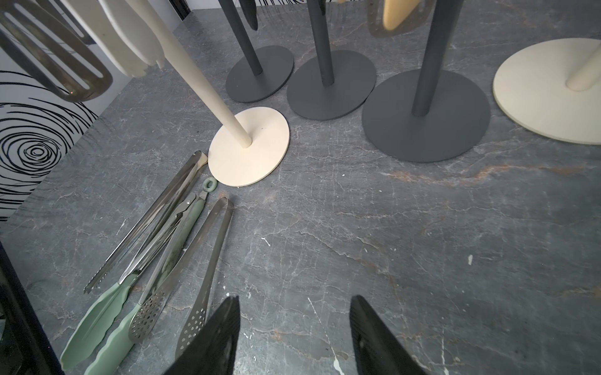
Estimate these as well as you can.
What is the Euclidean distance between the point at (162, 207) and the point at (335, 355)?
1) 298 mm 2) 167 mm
1
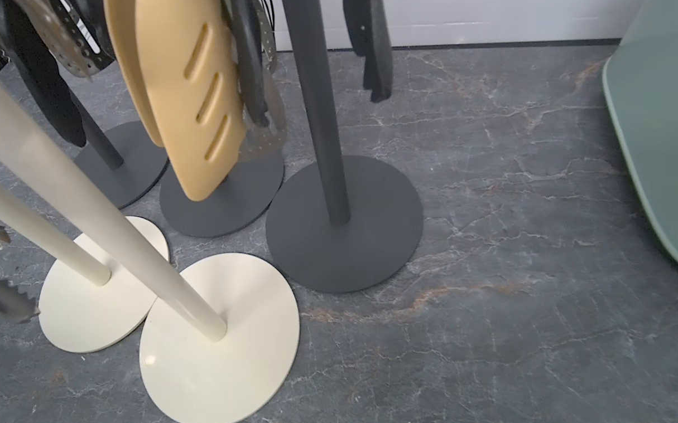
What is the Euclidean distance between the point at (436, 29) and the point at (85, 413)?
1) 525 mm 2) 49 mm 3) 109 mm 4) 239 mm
1
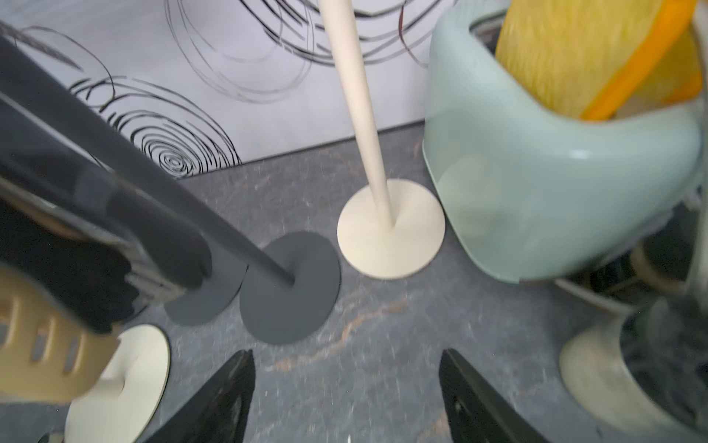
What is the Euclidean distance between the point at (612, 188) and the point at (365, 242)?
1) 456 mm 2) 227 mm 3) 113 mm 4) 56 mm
2
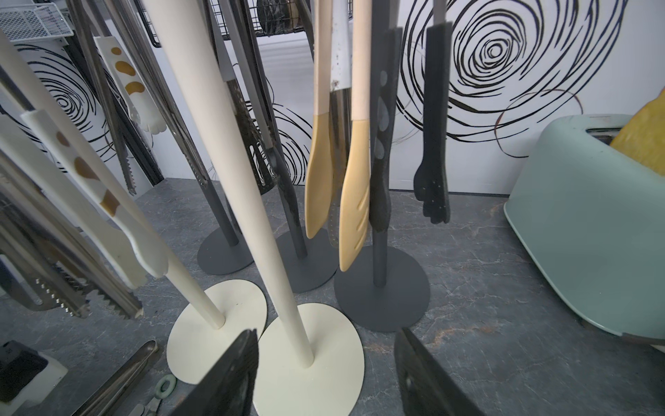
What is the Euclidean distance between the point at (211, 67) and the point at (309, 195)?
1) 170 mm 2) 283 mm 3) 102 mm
3
